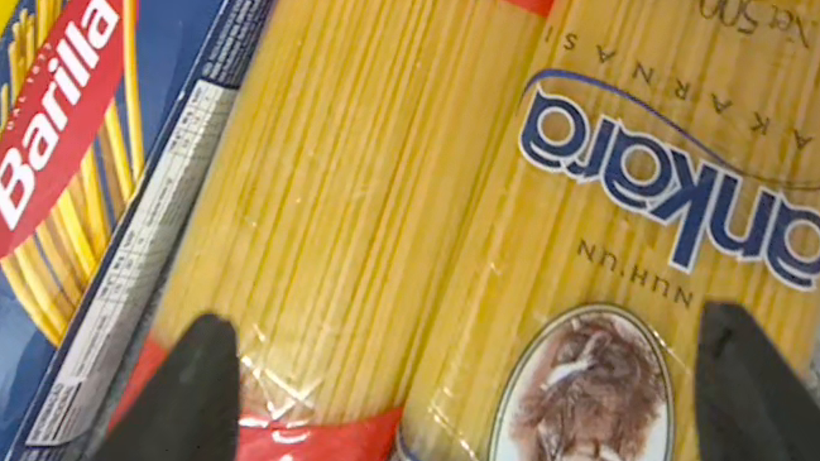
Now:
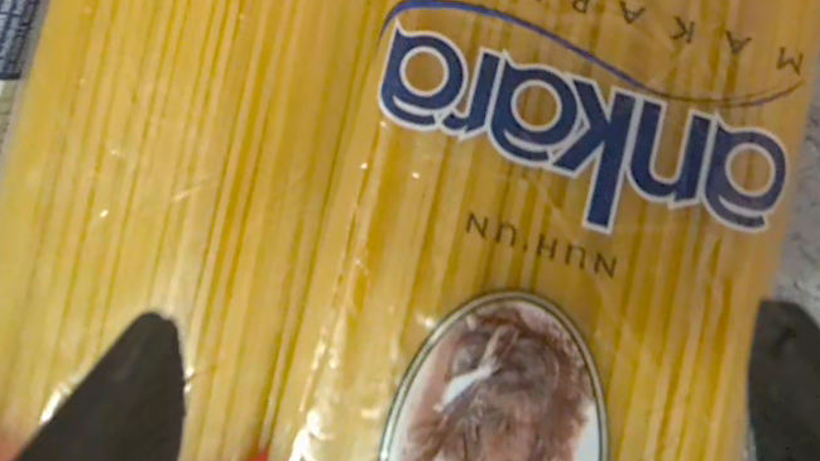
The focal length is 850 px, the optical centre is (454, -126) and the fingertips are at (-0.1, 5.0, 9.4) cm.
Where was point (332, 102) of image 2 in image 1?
[481, 140]
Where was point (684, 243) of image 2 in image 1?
[747, 290]
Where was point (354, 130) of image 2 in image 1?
[495, 163]
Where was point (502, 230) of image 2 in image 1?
[605, 257]
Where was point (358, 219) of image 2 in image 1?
[493, 232]
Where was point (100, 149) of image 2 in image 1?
[299, 150]
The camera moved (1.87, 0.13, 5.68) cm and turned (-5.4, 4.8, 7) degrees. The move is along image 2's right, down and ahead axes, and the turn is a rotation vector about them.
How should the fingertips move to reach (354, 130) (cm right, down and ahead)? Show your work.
Same point in image 1: (495, 163)
Lens distortion: small
With the camera's turn undone = (495, 163) rotated by (5.4, -4.8, -7) degrees = (453, 73)
Disparity in x = 453 - 354 = 99 px
Pixels from centre = 453 - 454 = -1 px
Depth = (focal length * move right - pixels from centre * move ahead) / disparity = (850 * 1.87 - (-1) * 5.68) / 99 = (1589.5 - (-5.68)) / 99 = 1595.18 / 99 = 16.1 cm
Right of the camera ~ -1.9 cm
Down from the camera ~ 4.6 cm
Offset = (right, down, depth) - fingertips = (-1.9, 4.6, 16.1) - (-0.1, 5.0, 9.4) = (-1.8, -0.4, 6.7) cm
Between the fingers? no
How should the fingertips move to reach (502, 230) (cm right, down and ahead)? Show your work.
Same point in image 1: (605, 257)
Lens distortion: small, but non-square pixels can throw off triangulation
Depth ~ 15.5 cm
Right of the camera ~ 0.9 cm
Down from the camera ~ 6.1 cm
Offset = (right, down, depth) - fingertips = (0.9, 6.1, 15.5) - (-0.1, 5.0, 9.4) = (1.0, 1.1, 6.1) cm
Between the fingers? no
